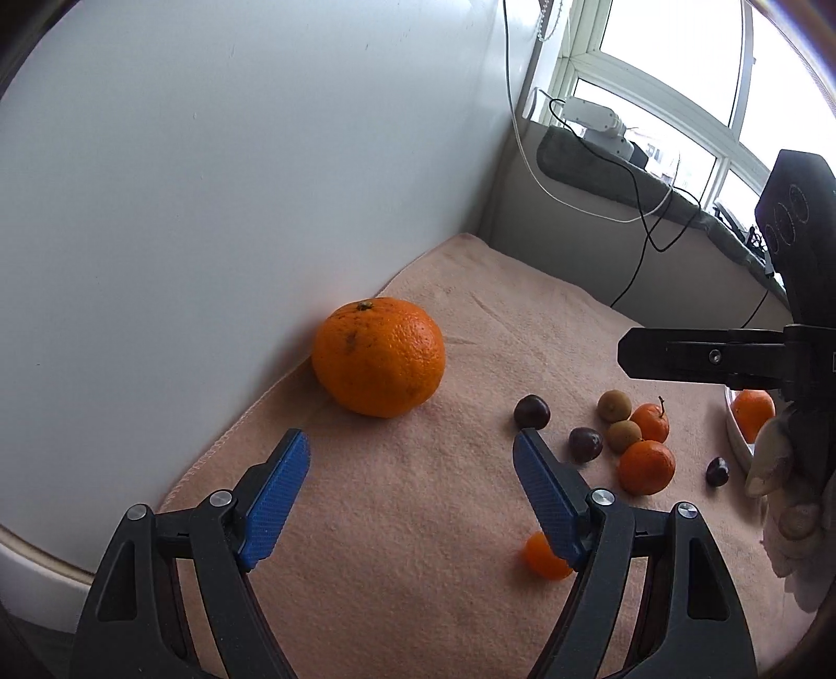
Prompt: After img = np.fliplr(img), which side of the small orange fruit at 538,555 is the large orange at 379,352 on, left or right?
Response: right

Prompt: After a quarter turn clockwise of the image, which of the small orange fruit at 538,555 or the large orange at 379,352 lies closer to the right edge?
Response: the large orange

